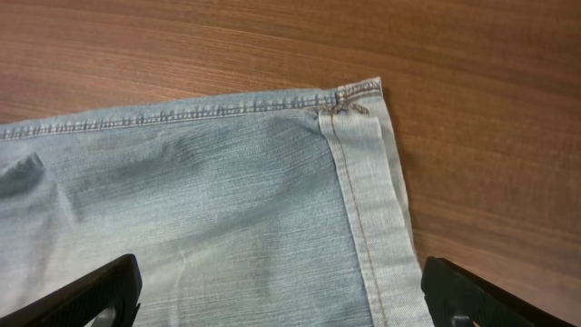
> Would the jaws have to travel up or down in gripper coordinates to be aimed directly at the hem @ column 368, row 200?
down
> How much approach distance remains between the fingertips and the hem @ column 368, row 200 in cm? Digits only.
10.5
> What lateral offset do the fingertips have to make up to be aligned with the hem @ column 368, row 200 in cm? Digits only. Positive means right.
+5.5
